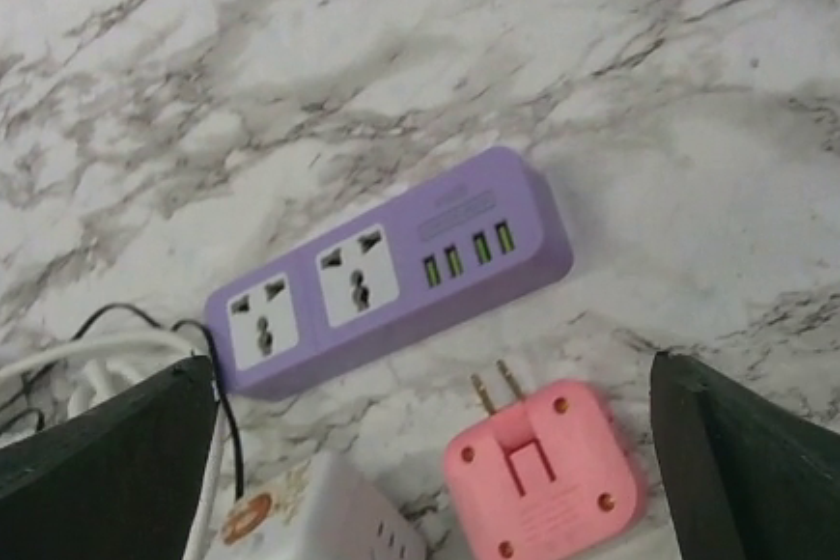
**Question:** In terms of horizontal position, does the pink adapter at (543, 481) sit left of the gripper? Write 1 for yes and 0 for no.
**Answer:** 0

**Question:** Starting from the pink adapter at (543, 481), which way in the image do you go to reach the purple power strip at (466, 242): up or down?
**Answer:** up

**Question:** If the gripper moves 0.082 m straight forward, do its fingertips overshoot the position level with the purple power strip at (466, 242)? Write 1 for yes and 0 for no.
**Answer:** 0

